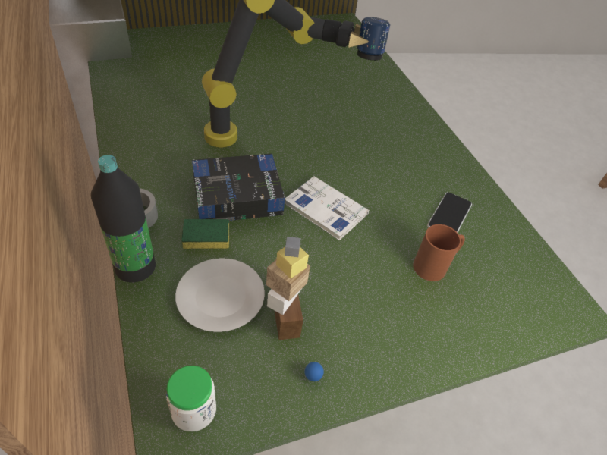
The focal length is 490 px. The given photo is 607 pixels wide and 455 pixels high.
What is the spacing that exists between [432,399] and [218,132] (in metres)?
1.323

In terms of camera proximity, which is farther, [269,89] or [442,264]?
[269,89]

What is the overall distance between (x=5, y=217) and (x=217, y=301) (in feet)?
1.588

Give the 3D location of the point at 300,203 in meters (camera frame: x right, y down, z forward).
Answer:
(-0.009, -0.061, 1.265)

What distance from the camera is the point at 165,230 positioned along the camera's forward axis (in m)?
1.186

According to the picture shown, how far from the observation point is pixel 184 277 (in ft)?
3.555

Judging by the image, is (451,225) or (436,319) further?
(451,225)

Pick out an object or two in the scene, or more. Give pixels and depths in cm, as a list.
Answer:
- mug (434, 258): 109.8 cm
- sponge (206, 233): 115.1 cm
- jar (191, 398): 81.5 cm
- box (237, 187): 121.4 cm

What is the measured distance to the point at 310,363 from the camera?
0.956 m

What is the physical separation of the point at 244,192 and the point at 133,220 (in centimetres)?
32.1

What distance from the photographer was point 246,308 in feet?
3.451

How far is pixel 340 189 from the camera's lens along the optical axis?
4.378 ft

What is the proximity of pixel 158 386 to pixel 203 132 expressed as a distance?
2.532 ft

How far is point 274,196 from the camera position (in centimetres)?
120.5

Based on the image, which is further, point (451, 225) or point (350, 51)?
point (350, 51)

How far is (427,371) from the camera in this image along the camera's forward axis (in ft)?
3.291

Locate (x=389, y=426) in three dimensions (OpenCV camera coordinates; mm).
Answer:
(323, 747, 1856)

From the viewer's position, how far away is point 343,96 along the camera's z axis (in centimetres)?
163.3
